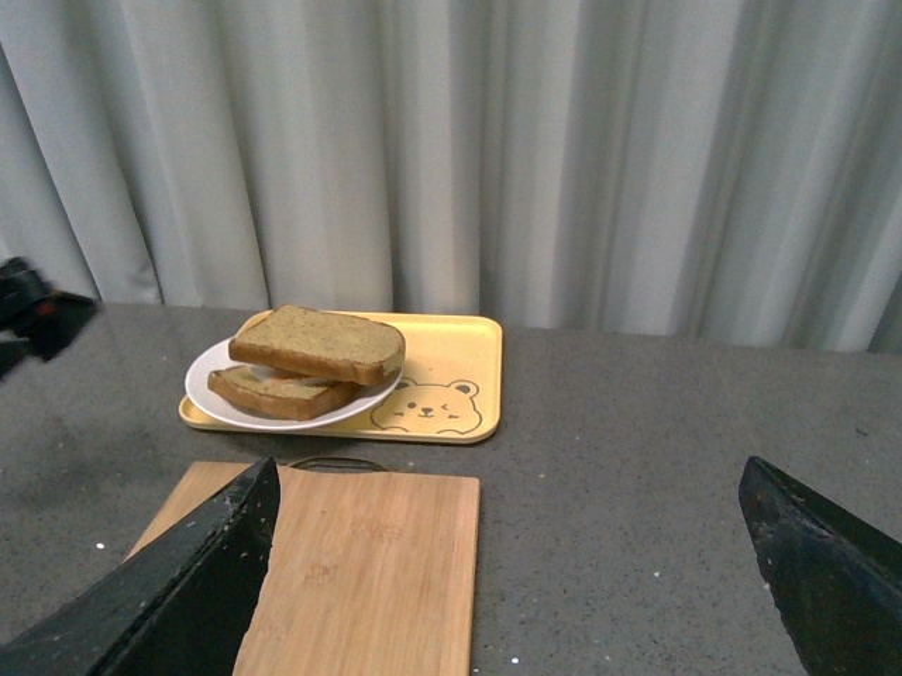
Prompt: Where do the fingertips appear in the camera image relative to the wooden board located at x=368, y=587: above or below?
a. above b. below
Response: a. above

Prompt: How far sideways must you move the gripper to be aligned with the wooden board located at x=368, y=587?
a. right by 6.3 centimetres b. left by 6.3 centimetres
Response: b. left by 6.3 centimetres

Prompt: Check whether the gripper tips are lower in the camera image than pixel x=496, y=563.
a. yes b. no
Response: b. no

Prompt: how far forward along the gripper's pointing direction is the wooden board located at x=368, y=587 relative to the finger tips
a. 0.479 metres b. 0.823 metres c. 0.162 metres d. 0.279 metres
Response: c. 0.162 metres

